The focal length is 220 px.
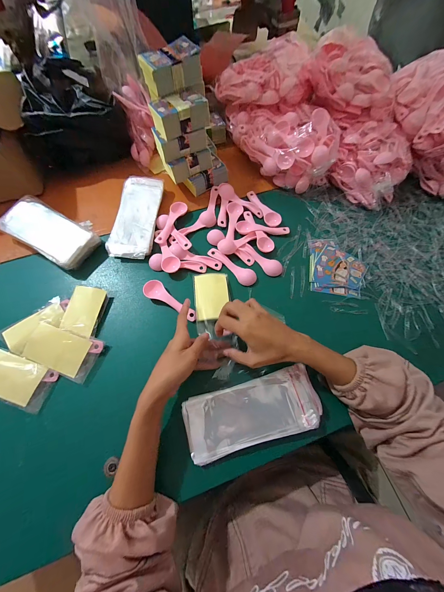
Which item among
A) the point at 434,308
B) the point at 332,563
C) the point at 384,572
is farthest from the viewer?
the point at 434,308

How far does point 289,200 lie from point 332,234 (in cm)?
12.3

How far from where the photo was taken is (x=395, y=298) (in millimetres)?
402

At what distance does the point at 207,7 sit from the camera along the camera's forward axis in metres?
0.865

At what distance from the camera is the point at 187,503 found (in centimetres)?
42.2

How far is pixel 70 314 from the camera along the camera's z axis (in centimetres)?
38.5

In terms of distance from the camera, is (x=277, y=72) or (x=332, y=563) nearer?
(x=332, y=563)

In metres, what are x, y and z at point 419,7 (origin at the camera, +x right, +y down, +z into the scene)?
(0.767, -1.120, 0.842)

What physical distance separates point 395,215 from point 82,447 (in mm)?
733

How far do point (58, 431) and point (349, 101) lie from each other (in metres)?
0.821

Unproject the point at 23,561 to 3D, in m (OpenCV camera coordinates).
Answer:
(-0.241, 0.322, 0.263)

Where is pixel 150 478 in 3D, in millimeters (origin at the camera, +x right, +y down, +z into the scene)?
(-89, 227, 270)

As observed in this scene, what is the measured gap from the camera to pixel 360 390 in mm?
284

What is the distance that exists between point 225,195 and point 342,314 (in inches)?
13.50

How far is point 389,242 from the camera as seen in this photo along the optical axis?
1.486 ft

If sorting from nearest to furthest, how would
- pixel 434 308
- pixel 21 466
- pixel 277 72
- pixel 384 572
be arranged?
pixel 384 572 → pixel 21 466 → pixel 434 308 → pixel 277 72

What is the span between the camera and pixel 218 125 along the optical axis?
0.533 meters

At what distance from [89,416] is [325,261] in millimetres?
496

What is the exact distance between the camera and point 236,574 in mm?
304

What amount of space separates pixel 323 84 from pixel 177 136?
349 mm

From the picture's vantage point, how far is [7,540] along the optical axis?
268 mm

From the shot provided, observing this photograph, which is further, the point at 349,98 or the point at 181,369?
the point at 349,98
